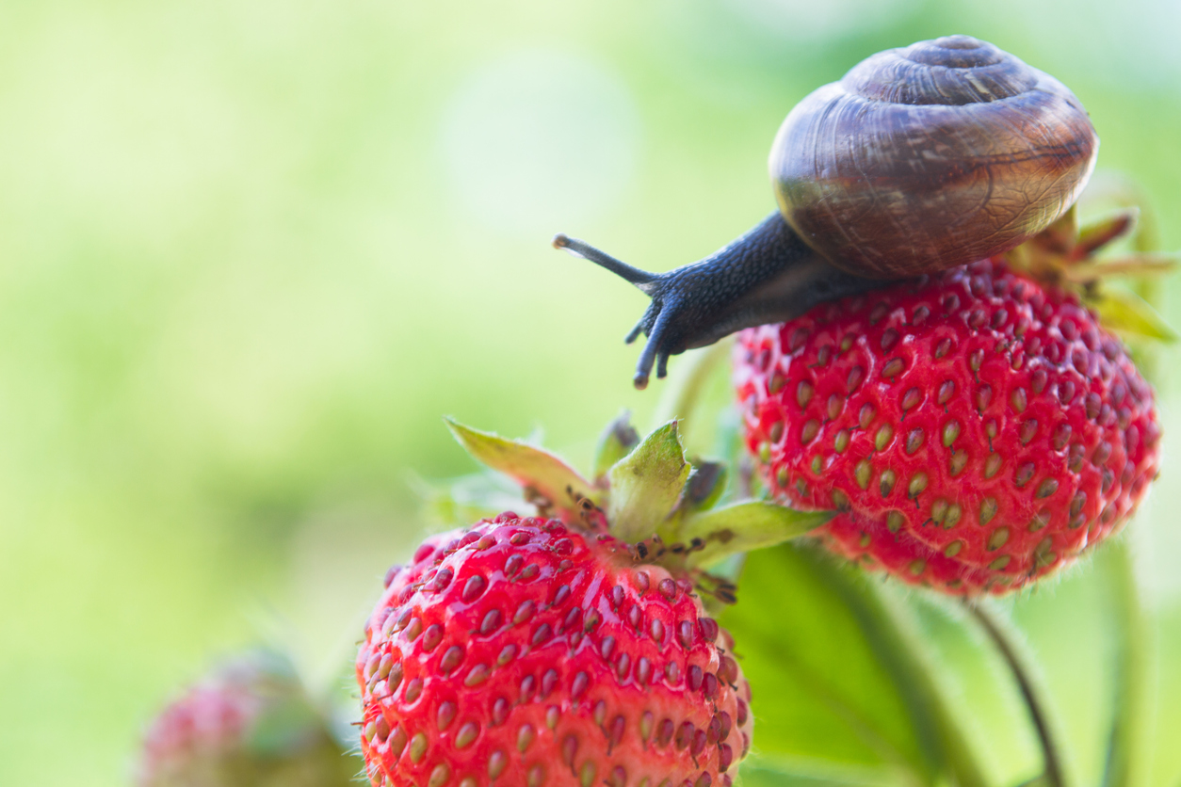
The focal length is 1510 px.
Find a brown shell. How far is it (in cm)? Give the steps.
Location: (930, 158)
Edges: (775, 189), (1093, 127)
Size in pixels = √((1093 − 775)² + (189 − 127)²) = 324 px
Physical size ≈ 1.9 cm
Depth = focal length × physical size / size in pixels = 1510 × 1.9 / 324 = 8.9 cm
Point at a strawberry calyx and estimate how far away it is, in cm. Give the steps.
Location: (641, 497)
Edges: (446, 423), (818, 525)
Size in pixels = √((818 − 446)² + (525 − 423)²) = 386 px
Physical size ≈ 2.5 cm
Depth = focal length × physical size / size in pixels = 1510 × 2.5 / 386 = 9.8 cm
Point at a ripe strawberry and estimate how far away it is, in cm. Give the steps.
Location: (951, 427)
Edges: (738, 395), (1156, 456)
Size in pixels = √((1156 − 738)² + (456 − 395)²) = 422 px
Physical size ≈ 2.7 cm
Depth = focal length × physical size / size in pixels = 1510 × 2.7 / 422 = 9.7 cm
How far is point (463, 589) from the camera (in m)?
0.092
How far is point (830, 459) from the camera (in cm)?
9.6
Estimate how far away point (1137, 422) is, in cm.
10.1
